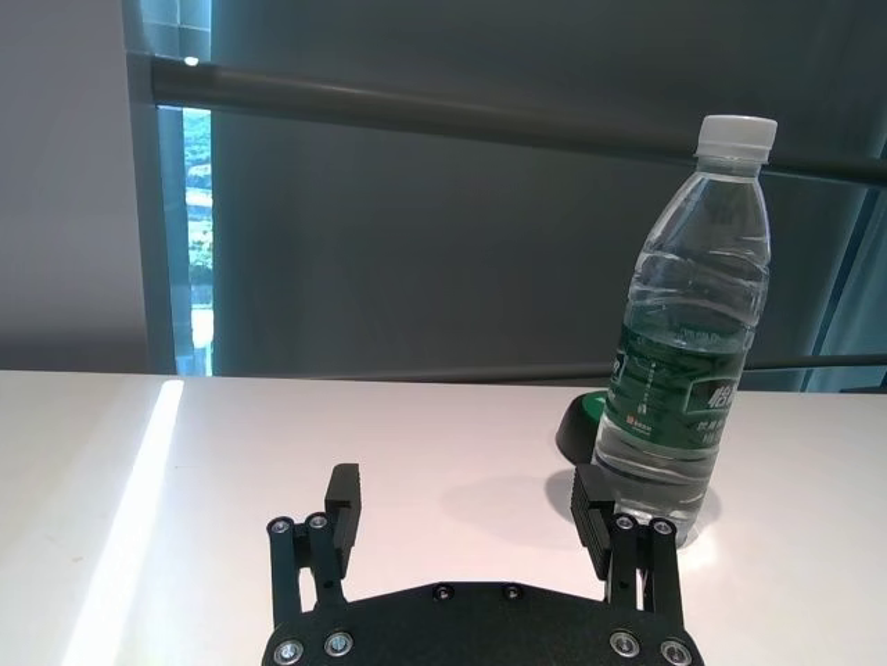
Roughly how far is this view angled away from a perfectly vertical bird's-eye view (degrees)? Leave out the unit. 70
